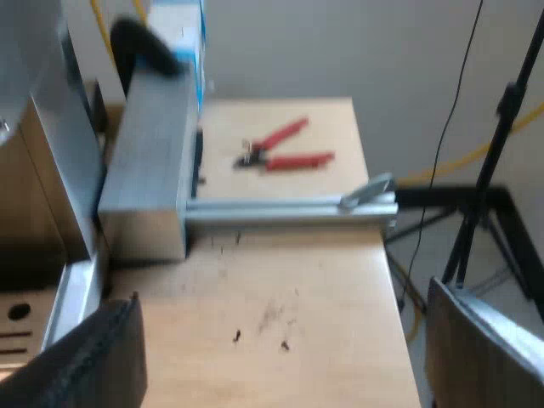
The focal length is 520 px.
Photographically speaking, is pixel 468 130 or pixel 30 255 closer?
pixel 30 255

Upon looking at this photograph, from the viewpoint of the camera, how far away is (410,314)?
1387 mm

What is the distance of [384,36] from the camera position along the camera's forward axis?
1254 mm

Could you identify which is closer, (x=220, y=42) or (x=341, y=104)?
(x=341, y=104)

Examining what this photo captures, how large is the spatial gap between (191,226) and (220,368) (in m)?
0.171

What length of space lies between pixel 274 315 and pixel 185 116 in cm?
26.4

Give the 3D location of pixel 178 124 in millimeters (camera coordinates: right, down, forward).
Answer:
(-119, -105, 613)

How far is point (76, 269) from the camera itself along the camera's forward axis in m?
0.499

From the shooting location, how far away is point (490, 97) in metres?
1.411

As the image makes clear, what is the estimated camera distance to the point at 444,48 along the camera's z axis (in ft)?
4.222

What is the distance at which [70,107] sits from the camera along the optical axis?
477 mm

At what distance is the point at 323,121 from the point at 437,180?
98.1 centimetres

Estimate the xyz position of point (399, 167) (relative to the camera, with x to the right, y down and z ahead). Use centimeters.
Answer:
(35.7, -13.6, 155.7)

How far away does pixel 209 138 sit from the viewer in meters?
0.733

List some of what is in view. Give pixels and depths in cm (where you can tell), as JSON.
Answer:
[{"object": "grey metal block", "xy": [149, 170], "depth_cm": 55.4}, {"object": "yellow cable", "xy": [459, 161]}, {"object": "black stand", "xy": [485, 176], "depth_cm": 104.2}]

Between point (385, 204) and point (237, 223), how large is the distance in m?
0.172

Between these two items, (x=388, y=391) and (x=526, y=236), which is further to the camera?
(x=526, y=236)

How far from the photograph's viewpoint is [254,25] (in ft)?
3.990
